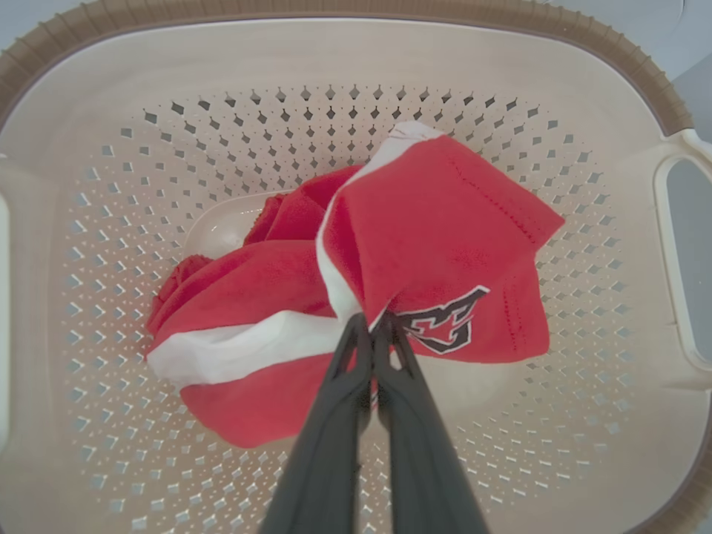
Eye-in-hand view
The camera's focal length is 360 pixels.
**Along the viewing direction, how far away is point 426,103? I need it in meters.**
0.209

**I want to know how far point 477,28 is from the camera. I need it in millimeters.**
165

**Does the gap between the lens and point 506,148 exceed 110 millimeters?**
Yes.

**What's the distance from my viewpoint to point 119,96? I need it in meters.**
0.197

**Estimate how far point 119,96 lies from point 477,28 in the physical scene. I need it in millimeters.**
183

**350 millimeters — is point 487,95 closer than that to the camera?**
Yes.

